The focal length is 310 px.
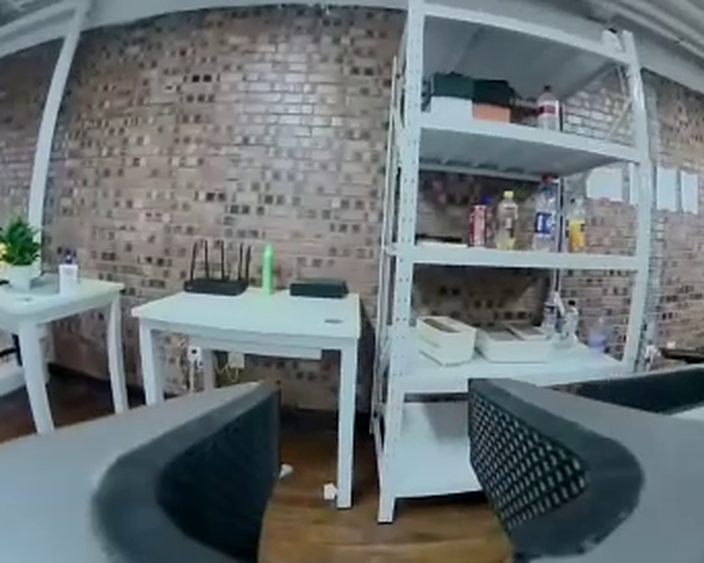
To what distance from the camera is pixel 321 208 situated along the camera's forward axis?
4.905 feet

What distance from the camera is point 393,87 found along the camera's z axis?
1.37 m

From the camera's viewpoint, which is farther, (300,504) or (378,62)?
(378,62)

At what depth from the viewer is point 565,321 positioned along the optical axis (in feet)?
3.81

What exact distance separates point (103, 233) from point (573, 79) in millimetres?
2582

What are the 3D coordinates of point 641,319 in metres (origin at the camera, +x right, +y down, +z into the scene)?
(1.102, 0.187, 0.916)

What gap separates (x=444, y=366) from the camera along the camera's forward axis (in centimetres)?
105.2

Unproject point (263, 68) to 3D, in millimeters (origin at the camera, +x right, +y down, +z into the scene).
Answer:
(-487, -1097, 1371)

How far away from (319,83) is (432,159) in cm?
70.7

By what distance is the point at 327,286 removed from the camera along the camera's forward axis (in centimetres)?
140.0

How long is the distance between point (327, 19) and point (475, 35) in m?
0.91

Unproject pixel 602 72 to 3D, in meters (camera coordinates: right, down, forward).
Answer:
(1.064, -0.859, 0.883)

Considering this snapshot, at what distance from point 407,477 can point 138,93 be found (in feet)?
7.56

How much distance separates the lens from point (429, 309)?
1.55 m

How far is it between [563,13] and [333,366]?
2.52m

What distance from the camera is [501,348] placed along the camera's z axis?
41.70 inches

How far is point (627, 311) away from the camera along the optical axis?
1540mm

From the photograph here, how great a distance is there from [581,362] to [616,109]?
157.6 centimetres

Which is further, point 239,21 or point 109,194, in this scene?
point 109,194

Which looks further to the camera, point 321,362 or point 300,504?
point 321,362

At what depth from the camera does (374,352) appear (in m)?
1.61
